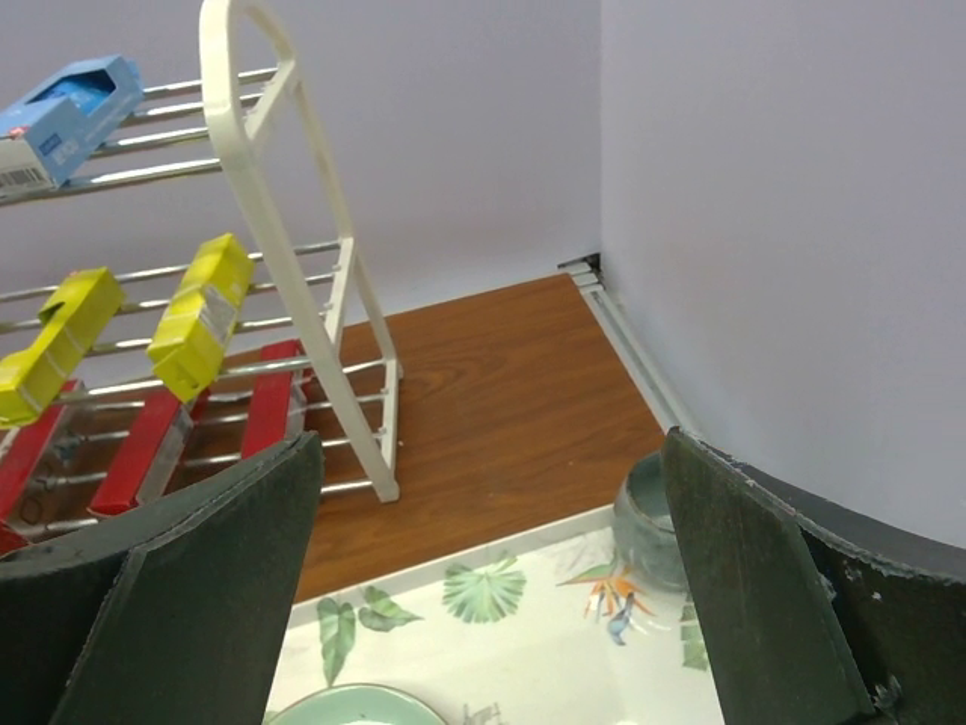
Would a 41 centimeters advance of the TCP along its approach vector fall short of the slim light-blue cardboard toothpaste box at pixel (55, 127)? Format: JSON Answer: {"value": false}
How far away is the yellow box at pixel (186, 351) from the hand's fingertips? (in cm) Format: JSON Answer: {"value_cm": 35.0}
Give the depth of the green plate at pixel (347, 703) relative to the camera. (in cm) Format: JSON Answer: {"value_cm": 43.0}
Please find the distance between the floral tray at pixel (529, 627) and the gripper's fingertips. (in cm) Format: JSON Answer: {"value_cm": 37.4}
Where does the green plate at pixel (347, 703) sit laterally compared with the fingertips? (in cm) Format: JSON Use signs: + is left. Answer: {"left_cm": 10.6}
